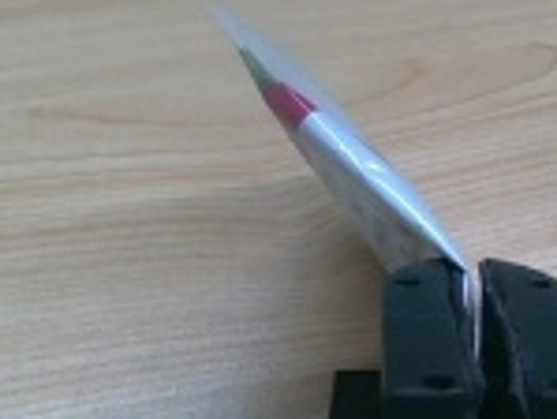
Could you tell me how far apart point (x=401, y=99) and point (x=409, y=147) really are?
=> 2 cm
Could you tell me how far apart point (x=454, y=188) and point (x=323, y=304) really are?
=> 5 cm
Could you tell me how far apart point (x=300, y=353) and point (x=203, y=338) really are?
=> 2 cm
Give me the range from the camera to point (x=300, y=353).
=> 16 cm
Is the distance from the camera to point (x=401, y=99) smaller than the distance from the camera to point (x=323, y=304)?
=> no
